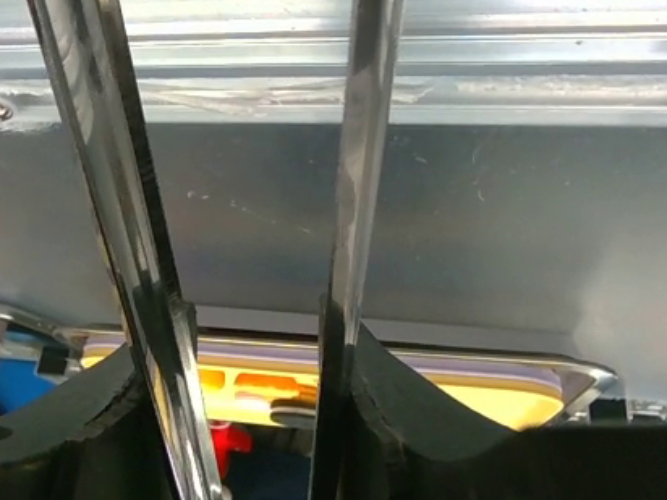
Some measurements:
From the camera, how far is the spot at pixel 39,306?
47.4 cm
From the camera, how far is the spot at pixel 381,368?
10.0 cm
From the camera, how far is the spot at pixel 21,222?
32.6 cm
